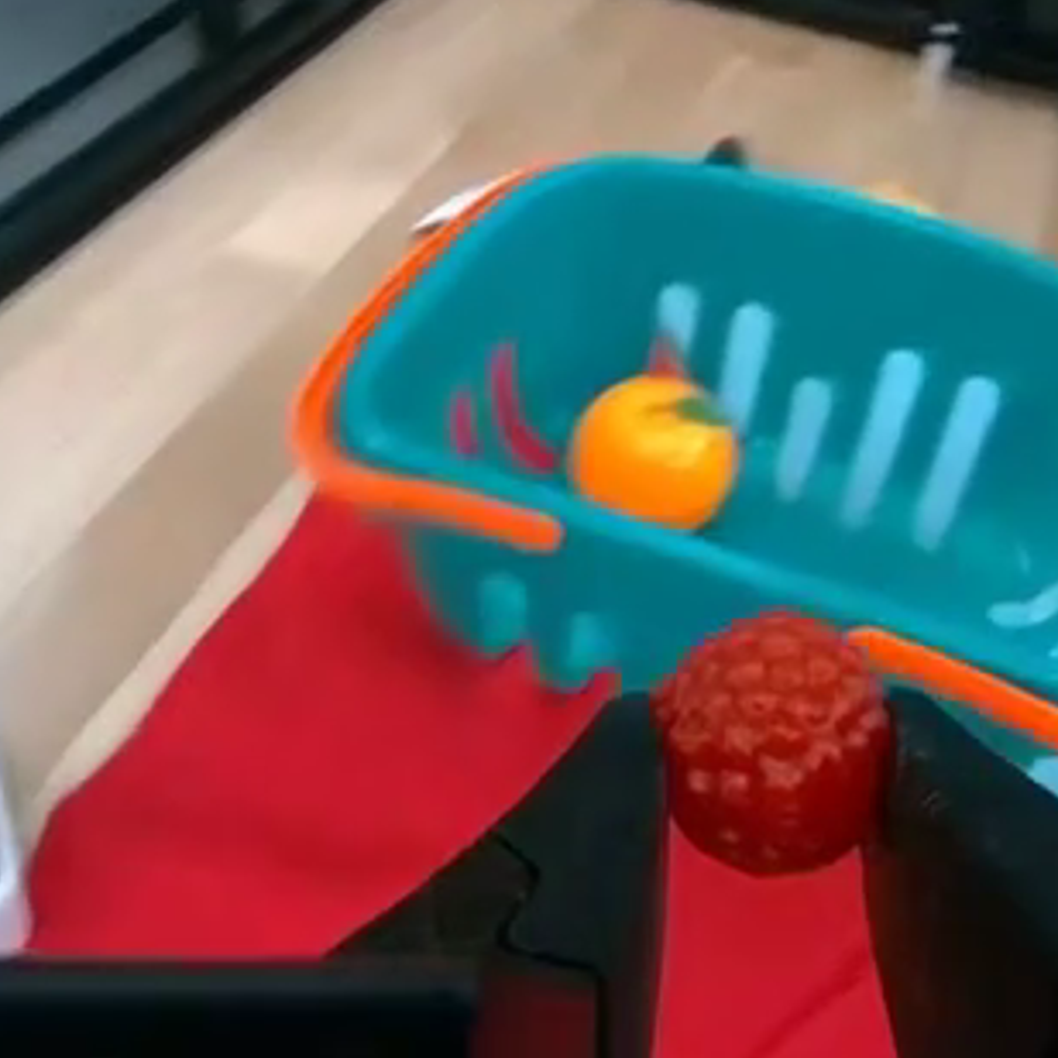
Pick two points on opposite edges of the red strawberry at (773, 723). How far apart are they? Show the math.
Physical span ≈ 2.3 cm
Opposite edges: (757, 615), (796, 869)
Apparent span = √((796 - 757)² + (869 - 615)²) = 257 px
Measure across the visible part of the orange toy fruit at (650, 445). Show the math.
Physical span ≈ 5.2 cm
Opposite edges: (575, 427), (735, 467)
Apparent span = √((735 - 575)² + (467 - 427)²) = 165 px
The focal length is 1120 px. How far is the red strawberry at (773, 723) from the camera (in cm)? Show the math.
Depth = focal length · physical span / apparent span = 1120 · 2.3 / 257 = 10.0 cm
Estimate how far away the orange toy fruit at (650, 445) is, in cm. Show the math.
Depth = focal length · physical span / apparent span = 1120 · 5.2 / 165 = 35.3 cm
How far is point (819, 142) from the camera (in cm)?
57.7
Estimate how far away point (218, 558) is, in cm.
35.7
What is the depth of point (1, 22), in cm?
230.7
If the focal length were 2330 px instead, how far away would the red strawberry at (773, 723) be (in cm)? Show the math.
Depth = focal length · physical span / apparent span = 2330 · 2.3 / 257 = 20.9 cm
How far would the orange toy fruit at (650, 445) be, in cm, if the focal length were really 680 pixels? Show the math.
Depth = focal length · physical span / apparent span = 680 · 5.2 / 165 = 21.4 cm
